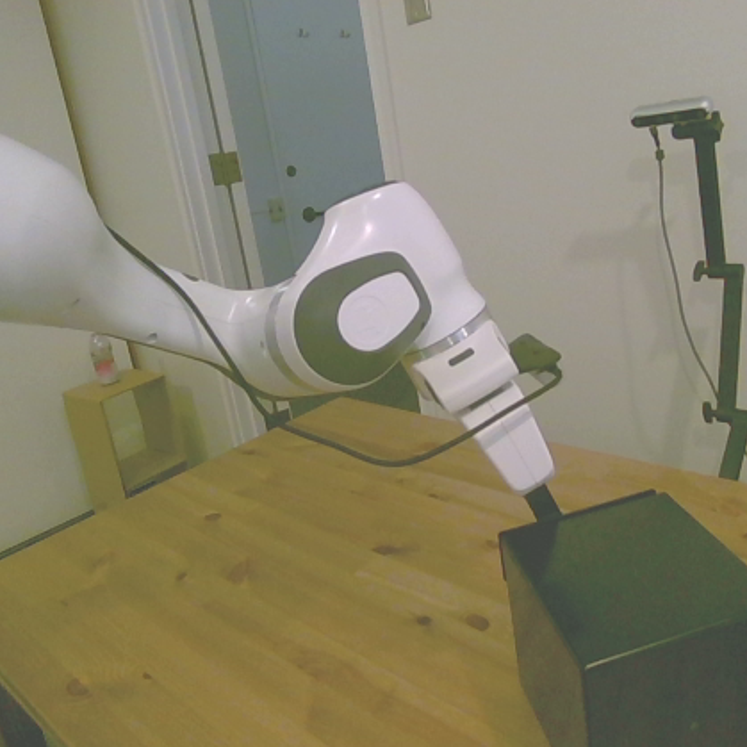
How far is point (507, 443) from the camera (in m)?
0.515
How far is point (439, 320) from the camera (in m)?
0.549
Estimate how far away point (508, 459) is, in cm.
51.6
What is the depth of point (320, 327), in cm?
47.7
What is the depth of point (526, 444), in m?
0.516
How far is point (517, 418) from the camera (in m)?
0.516
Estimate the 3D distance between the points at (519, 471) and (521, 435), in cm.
2.7
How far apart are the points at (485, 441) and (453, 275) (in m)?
0.133
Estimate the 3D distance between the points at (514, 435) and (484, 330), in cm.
9.3
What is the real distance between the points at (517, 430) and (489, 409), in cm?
2.6
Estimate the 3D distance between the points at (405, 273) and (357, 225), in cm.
5.4
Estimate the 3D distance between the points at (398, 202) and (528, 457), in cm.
21.7
